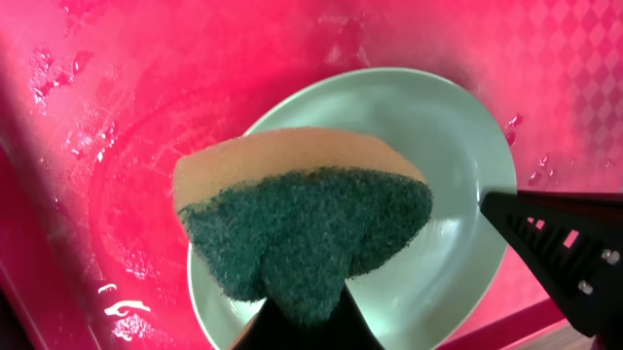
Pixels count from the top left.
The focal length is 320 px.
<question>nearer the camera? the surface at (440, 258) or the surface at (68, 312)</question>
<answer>The surface at (68, 312).</answer>
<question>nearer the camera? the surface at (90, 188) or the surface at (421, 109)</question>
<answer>The surface at (90, 188).</answer>
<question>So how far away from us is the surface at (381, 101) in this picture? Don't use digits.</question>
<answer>Sixteen centimetres.</answer>
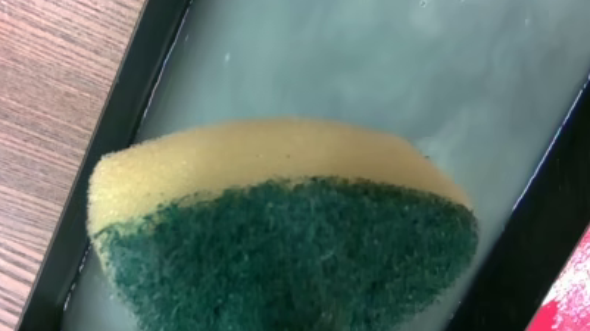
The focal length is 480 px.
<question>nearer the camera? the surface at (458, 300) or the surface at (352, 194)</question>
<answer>The surface at (352, 194).</answer>
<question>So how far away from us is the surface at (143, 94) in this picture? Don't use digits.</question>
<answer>Twenty centimetres.</answer>
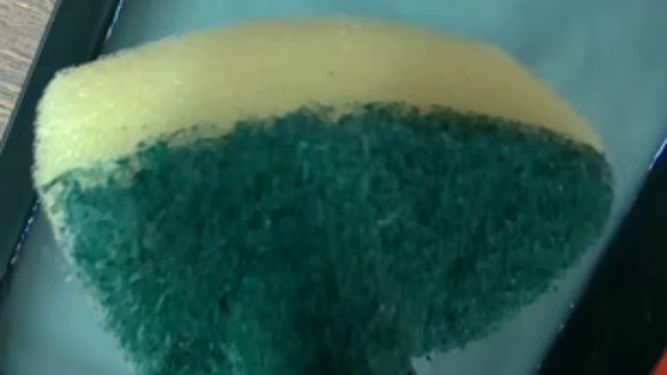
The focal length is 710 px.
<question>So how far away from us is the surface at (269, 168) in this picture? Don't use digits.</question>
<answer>Seven centimetres.</answer>
